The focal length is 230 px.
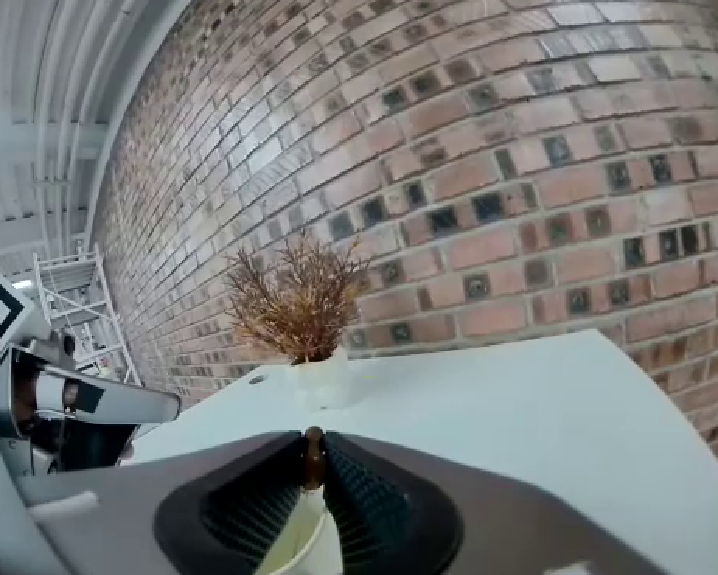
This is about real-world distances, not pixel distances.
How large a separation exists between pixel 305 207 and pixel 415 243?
0.248 metres

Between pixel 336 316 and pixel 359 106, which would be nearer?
pixel 336 316

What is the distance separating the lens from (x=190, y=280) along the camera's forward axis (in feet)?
2.451

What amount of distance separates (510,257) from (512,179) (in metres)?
0.124

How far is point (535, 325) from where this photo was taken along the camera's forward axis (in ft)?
1.194

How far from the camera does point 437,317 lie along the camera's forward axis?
0.433 m

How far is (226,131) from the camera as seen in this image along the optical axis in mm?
553

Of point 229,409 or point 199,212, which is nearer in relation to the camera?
point 229,409

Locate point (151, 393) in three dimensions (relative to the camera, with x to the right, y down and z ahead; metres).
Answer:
(-0.148, 0.074, 0.118)

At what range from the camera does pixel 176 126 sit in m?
0.646

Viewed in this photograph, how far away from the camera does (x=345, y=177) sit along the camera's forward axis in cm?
45.6

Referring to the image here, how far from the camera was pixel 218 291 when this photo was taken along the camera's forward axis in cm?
68.4

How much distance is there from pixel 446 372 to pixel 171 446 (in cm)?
50.2

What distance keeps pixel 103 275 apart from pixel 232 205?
6.736ft

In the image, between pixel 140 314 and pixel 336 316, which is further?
pixel 140 314

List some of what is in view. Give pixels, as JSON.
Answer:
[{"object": "spoon", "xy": [310, 459]}]

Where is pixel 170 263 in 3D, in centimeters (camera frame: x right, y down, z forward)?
(-78.1, -12.6, 79.9)

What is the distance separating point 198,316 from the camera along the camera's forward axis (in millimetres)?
769
